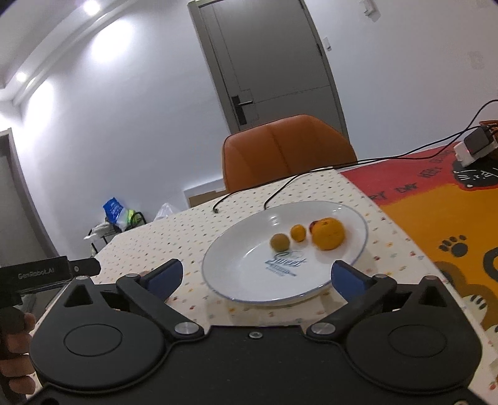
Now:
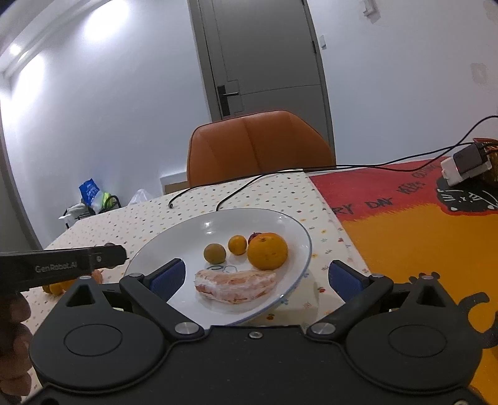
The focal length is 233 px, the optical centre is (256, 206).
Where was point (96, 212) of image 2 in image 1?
[122, 229]
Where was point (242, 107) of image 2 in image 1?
[257, 115]
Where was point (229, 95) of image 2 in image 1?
[243, 104]
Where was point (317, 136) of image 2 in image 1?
[338, 135]
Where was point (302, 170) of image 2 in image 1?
[332, 168]
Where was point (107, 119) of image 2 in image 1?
[125, 138]
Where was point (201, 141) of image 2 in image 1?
[232, 150]
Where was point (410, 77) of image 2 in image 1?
[415, 71]
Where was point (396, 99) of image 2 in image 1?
[405, 93]
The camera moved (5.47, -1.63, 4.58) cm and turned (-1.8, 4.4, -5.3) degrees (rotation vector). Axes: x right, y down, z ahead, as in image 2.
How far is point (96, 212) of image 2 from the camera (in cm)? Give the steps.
Match in image 1: (122, 229)
Lens distortion: too large to triangulate
Depth by eye ≈ 164.7 cm
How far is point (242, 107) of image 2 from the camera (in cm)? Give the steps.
Match in image 1: (257, 115)
Lens distortion: too large to triangulate
Depth by eye ≈ 161.1 cm
